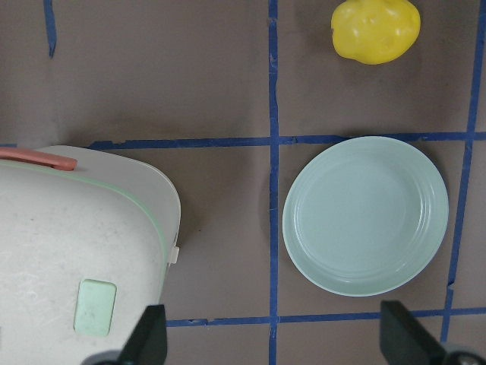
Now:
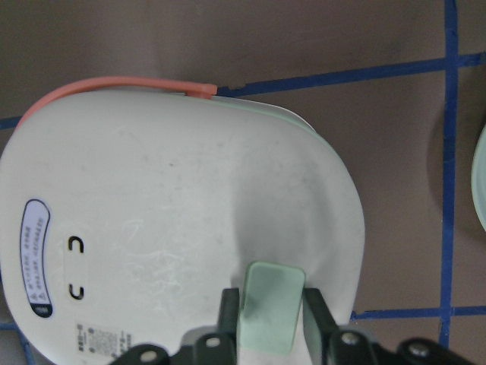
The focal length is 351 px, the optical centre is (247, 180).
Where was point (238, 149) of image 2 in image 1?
[76, 211]
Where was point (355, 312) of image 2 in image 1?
[206, 320]
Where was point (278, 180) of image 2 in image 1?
[99, 231]
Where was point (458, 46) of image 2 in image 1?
[278, 131]
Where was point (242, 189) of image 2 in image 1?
[77, 236]
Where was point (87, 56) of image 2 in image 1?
out of view
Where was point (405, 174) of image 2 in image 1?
[243, 216]
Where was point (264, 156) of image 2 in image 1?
[92, 216]
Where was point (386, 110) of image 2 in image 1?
[229, 170]
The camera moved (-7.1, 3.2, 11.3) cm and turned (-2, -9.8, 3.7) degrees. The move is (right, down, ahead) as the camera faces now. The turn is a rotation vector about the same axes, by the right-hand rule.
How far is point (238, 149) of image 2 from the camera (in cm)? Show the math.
Match in image 1: (76, 211)
Lens distortion: small
Corrected for the turn = (76, 211) rotated by (2, 9.8, -3.7) degrees = (147, 205)
Disparity in x = 147 - 238 = -91 px
Pixels from centre = 147 - 247 = -100 px
Depth = (focal length * move right - pixels from centre * move ahead) / disparity = (351 * (-7.1) - (-100) * 11.3) / (-91) = (-2492.1 - (-1130)) / (-91) = -1362.1 / (-91) = 15.0 cm
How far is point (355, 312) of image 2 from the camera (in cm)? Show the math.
Match in image 1: (206, 320)
Lens distortion: small
Corrected for the turn = (206, 320) rotated by (2, 9.8, -3.7) degrees = (275, 306)
Disparity in x = 275 - 355 = -80 px
Pixels from centre = 275 - 247 = 28 px
Depth = (focal length * move right - pixels from centre * move ahead) / disparity = (351 * (-7.1) - 28 * 11.3) / (-80) = (-2492.1 - 316.4) / (-80) = -2808.5 / (-80) = 35.1 cm
